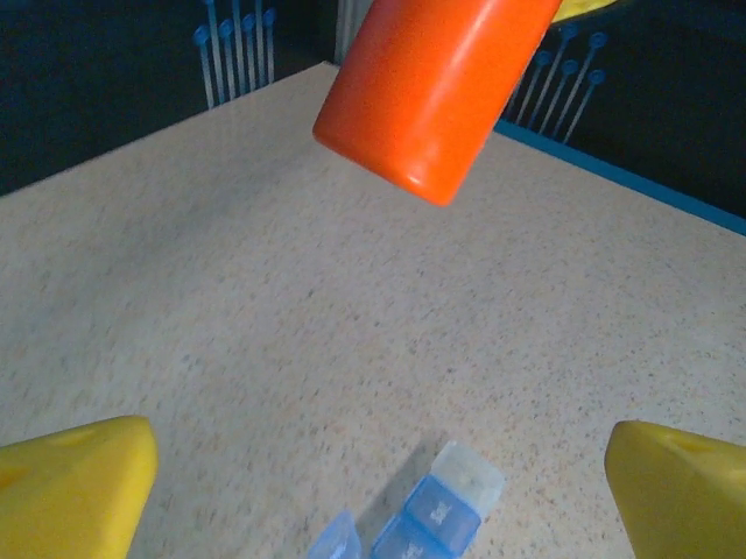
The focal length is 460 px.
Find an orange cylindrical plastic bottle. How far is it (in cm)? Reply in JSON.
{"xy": [428, 76], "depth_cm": 12.5}
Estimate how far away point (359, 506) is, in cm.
26.8
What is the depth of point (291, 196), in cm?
46.4
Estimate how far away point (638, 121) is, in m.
0.58
